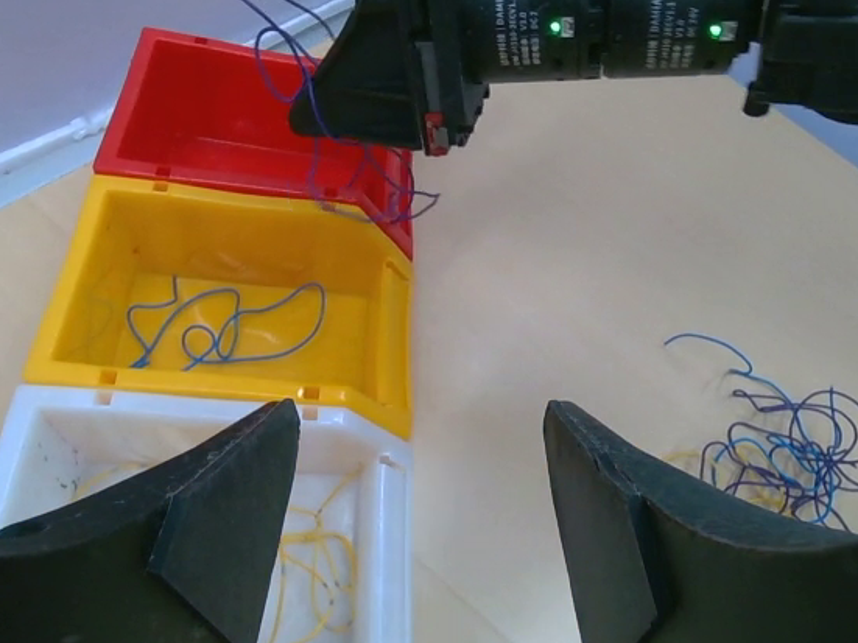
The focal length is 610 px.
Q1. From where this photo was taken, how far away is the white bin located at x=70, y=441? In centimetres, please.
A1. 28.0 centimetres

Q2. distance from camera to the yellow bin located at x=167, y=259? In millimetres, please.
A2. 355 millimetres

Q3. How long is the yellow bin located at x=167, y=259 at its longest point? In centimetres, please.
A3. 17.6 centimetres

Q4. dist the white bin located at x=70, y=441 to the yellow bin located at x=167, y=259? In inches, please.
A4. 4.8 inches

